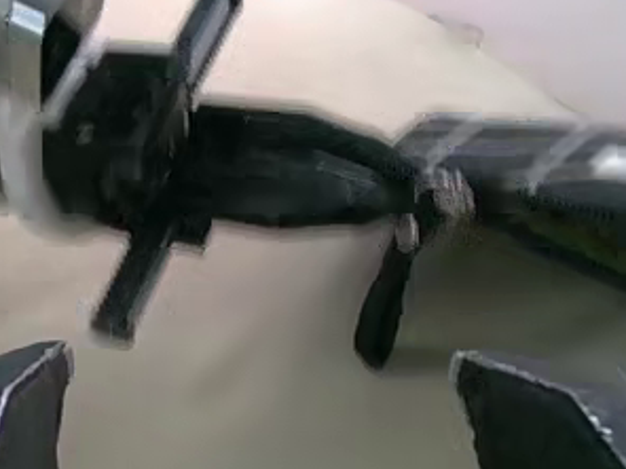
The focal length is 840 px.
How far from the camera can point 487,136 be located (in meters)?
0.281

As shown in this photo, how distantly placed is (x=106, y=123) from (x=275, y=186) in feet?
0.166

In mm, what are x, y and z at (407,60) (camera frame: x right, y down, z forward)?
(39, -74, 368)

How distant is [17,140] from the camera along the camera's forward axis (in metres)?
0.227

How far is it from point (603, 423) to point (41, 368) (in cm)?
5.4

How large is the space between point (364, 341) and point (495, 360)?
160 mm

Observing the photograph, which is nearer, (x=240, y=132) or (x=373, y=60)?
(x=240, y=132)

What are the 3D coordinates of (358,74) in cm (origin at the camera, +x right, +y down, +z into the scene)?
(1.9, -6.8, 36.9)

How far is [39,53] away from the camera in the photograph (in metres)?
0.201

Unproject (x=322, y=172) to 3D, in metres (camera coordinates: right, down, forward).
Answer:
(0.002, -0.017, 0.238)

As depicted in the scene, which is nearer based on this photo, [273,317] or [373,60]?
[273,317]

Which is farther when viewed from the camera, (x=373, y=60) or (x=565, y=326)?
(x=373, y=60)

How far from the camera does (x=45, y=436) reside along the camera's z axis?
0.266 feet

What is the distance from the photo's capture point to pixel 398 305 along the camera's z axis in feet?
0.845

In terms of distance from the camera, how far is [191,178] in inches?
9.57

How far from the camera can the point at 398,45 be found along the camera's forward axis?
1.239 ft

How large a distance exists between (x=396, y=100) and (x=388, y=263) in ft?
0.363

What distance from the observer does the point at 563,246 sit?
0.861 feet

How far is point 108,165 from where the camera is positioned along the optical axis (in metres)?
0.228

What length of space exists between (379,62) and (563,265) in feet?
0.474
